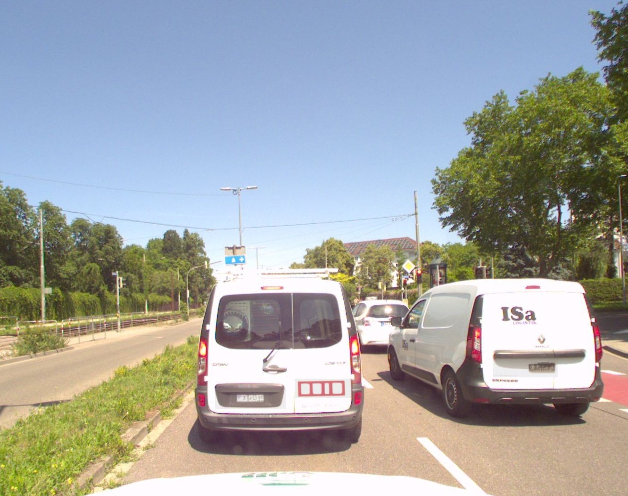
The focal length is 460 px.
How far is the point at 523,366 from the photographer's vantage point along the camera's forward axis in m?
5.58

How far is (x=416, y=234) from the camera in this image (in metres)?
41.7

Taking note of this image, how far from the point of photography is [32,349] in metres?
13.4

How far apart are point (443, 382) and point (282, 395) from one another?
2.83 metres

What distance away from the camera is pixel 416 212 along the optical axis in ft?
138

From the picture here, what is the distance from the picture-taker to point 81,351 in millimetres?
15338

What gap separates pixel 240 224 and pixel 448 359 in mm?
23817

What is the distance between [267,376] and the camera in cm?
442

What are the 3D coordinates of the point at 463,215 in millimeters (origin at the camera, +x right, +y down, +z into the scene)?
(13173, -2634, 43171)

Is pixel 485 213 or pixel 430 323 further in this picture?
pixel 485 213

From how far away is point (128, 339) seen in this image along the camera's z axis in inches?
812

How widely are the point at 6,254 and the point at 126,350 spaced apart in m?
34.5

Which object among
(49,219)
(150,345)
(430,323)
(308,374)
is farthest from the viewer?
(49,219)

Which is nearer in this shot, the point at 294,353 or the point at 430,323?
the point at 294,353

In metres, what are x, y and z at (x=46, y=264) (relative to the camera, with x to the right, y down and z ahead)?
(-26.10, 1.53, 42.24)

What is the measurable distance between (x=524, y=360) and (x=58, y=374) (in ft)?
30.8

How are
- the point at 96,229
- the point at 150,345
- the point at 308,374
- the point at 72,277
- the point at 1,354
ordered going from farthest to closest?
the point at 96,229 > the point at 72,277 > the point at 150,345 > the point at 1,354 > the point at 308,374

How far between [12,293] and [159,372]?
3538 centimetres

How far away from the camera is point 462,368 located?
5679mm

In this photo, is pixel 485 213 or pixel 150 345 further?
pixel 485 213

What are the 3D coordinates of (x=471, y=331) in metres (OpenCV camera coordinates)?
(1.82, 0.99, 5.50)

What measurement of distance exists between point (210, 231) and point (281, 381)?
894 inches

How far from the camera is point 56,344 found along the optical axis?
15.0 m
